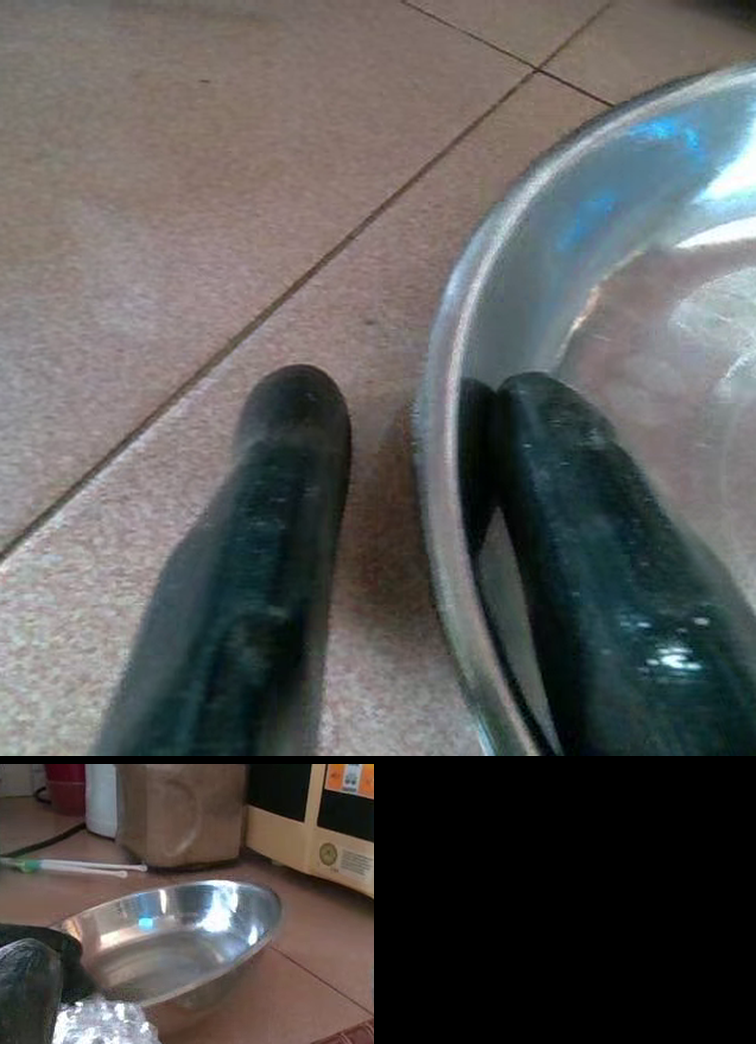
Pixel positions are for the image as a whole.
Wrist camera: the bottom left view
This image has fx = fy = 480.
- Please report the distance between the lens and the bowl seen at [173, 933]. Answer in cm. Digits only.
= 34
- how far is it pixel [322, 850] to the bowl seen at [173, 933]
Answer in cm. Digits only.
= 17
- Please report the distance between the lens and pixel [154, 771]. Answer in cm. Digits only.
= 45
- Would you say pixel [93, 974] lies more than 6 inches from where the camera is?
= Yes
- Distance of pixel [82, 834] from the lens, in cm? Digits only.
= 63
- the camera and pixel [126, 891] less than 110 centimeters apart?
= Yes
